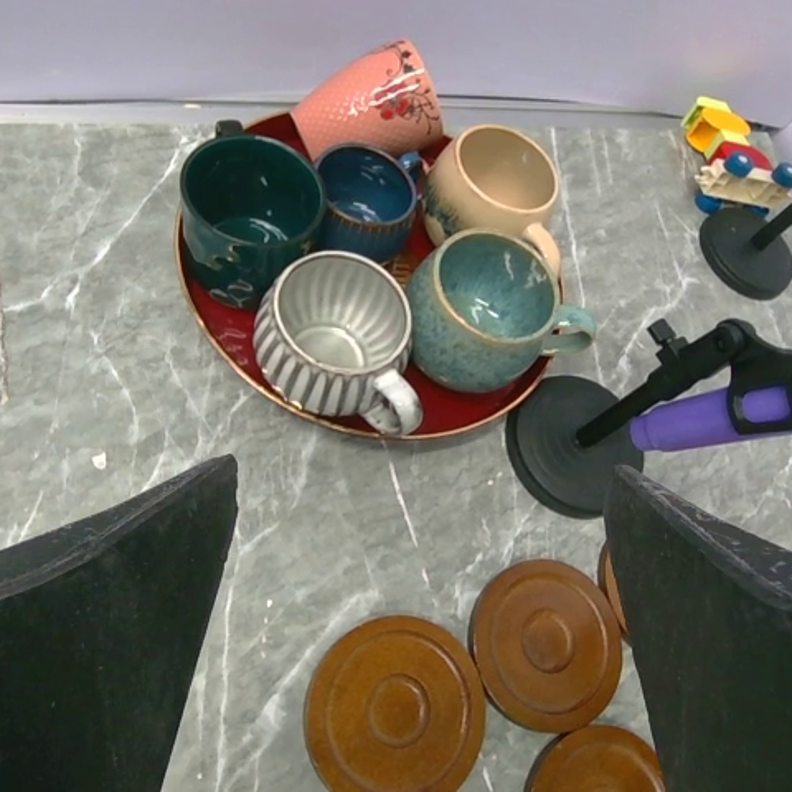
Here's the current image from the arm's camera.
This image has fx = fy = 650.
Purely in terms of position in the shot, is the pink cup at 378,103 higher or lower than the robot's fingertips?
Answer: higher
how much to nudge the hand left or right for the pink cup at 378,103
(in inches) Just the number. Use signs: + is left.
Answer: +1.9
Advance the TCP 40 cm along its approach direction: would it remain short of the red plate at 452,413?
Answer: no
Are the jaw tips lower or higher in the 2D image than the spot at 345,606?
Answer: higher
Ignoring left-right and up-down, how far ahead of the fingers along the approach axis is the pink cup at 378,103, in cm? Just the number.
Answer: 39.0
